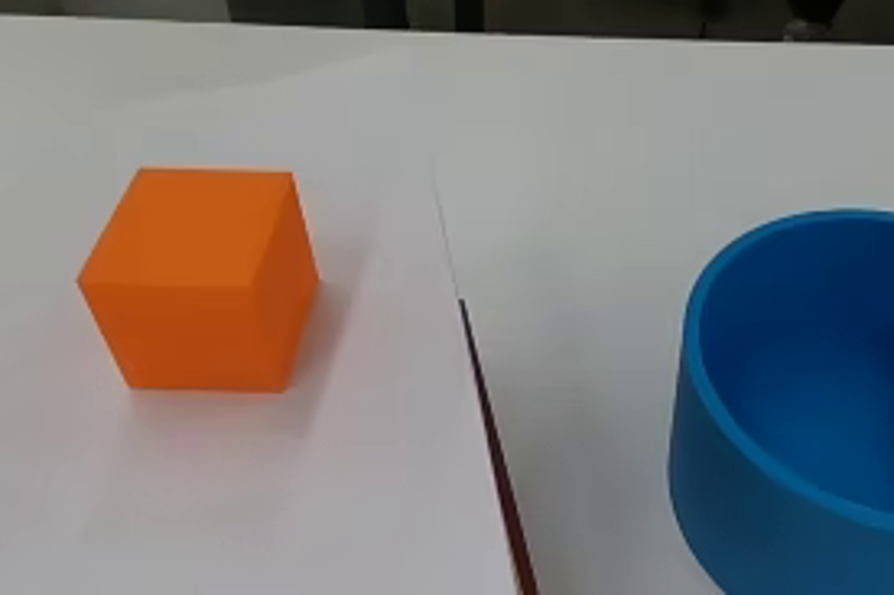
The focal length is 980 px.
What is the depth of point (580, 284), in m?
0.565
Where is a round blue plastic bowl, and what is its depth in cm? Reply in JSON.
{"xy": [850, 450], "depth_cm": 48.2}
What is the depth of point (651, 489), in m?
0.469
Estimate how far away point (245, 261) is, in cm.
28.8
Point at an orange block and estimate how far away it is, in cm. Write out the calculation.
Pixel: (199, 281)
Opposite edges: (79, 279), (316, 279)
Span in the image = 316 − 79 = 237 px
Actual span ≈ 7.5 cm
Depth = focal length × actual span ÷ span in the image = 980 × 7.5 ÷ 237 = 31.0 cm
